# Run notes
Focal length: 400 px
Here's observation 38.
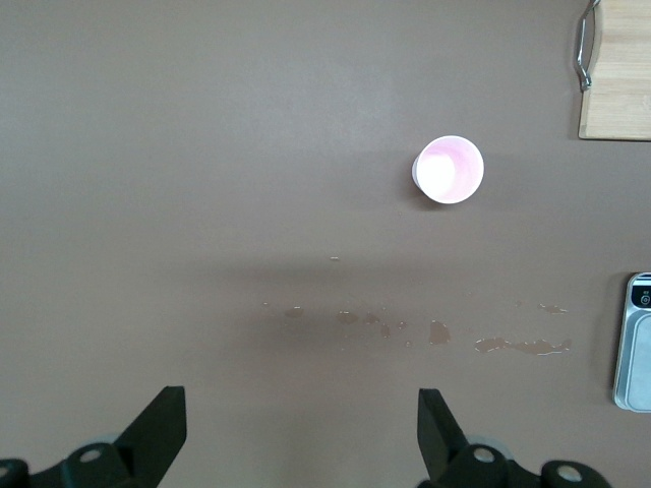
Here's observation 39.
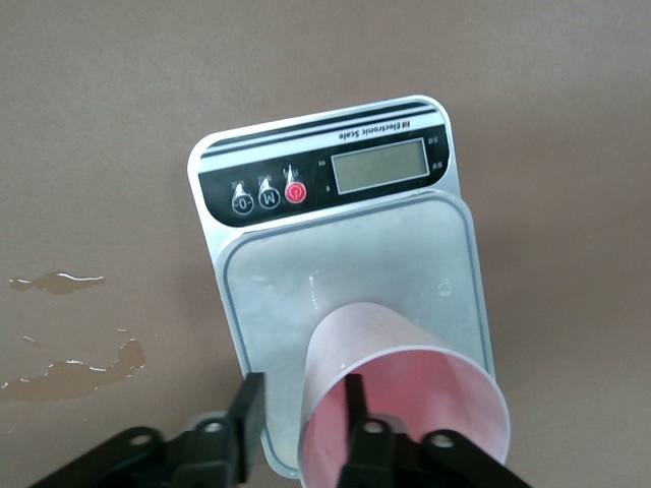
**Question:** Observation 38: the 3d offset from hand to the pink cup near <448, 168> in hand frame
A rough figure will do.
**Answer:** Relative to the gripper's fingertips, the pink cup near <448, 168> is positioned 17cm right, 13cm up and 36cm forward.

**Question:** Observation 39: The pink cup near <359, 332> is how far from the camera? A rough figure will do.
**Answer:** The pink cup near <359, 332> sits 17cm from the camera.

